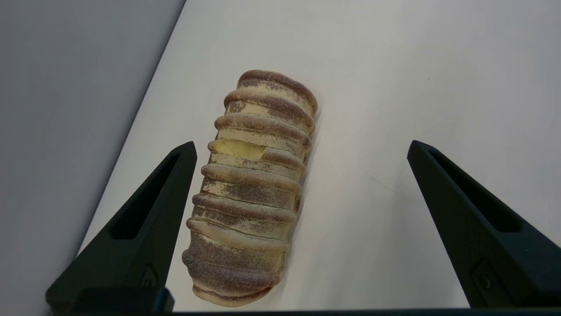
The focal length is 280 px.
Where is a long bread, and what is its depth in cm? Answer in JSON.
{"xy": [256, 184], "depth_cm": 16.4}
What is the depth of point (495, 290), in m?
0.07
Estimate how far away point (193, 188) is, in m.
0.23
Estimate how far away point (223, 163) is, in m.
0.17
